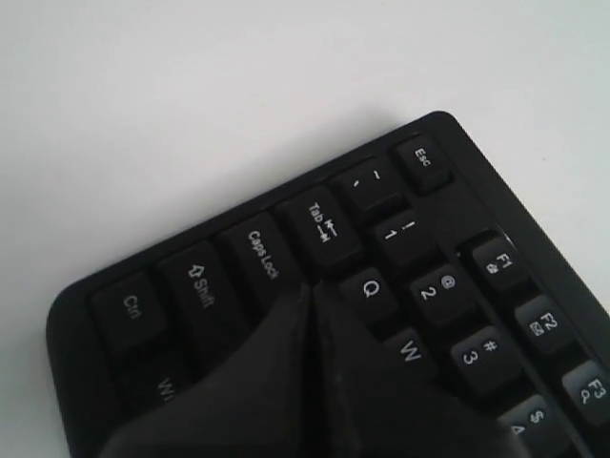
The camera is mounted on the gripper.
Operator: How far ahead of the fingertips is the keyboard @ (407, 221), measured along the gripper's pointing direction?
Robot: Approx. 2.6 centimeters.
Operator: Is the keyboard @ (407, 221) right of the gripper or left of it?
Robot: Right.
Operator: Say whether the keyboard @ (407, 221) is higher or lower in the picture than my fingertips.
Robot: Higher.
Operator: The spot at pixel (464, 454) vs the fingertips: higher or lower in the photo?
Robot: Lower.
